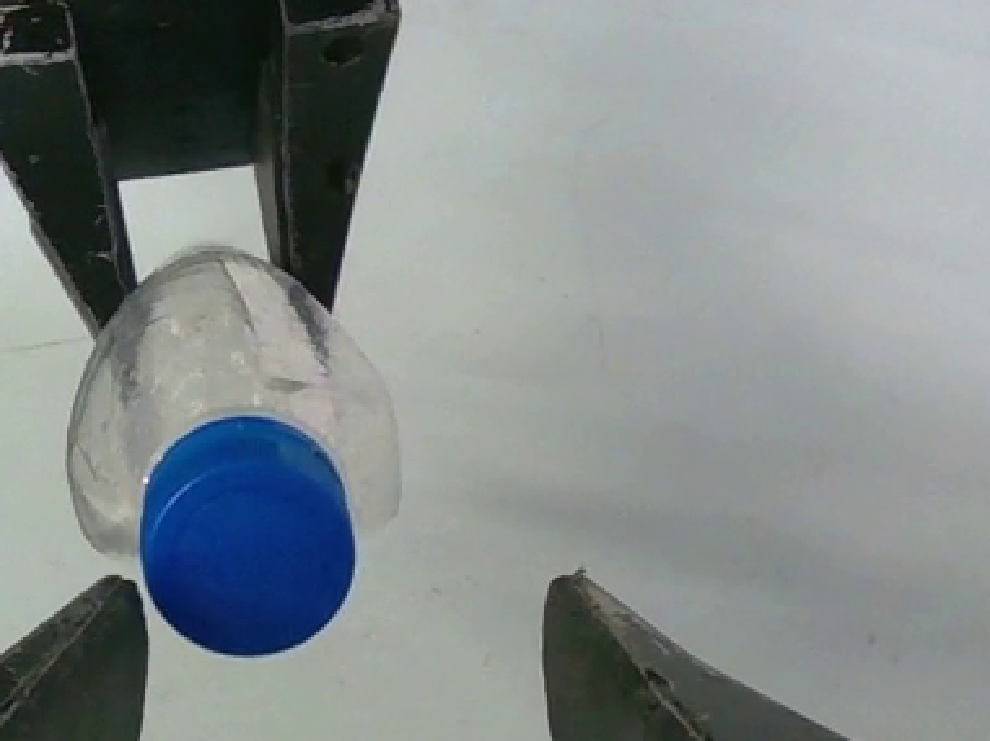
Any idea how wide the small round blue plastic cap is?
It's about 2.8 centimeters across.

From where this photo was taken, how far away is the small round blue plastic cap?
15.0 centimeters or so.

